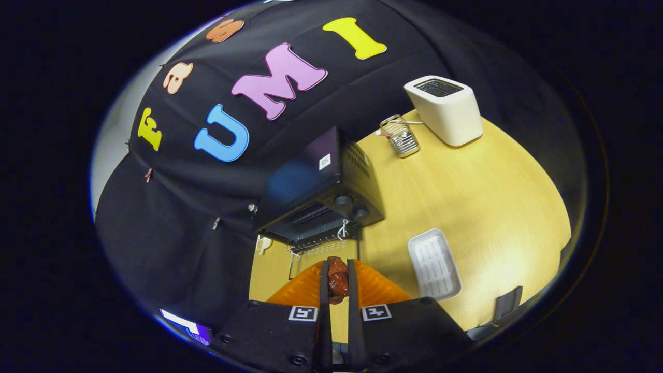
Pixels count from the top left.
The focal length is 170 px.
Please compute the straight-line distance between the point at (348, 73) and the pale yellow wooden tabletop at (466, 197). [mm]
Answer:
The vector from the point at (348, 73) to the pale yellow wooden tabletop at (466, 197) has a length of 647 mm.
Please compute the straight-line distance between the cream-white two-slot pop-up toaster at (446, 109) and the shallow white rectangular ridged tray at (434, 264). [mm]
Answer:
The vector from the cream-white two-slot pop-up toaster at (446, 109) to the shallow white rectangular ridged tray at (434, 264) has a length of 347 mm.
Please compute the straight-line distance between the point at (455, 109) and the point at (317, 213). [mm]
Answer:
The vector from the point at (455, 109) to the point at (317, 213) has a length of 477 mm.
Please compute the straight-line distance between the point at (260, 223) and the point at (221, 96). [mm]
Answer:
The vector from the point at (260, 223) to the point at (221, 96) has a length of 687 mm.
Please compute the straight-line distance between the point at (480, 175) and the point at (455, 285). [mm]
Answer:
The vector from the point at (480, 175) to the point at (455, 285) has a length of 265 mm.
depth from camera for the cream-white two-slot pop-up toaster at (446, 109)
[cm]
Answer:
The z-distance from the camera to the cream-white two-slot pop-up toaster at (446, 109) is 24.3 cm.
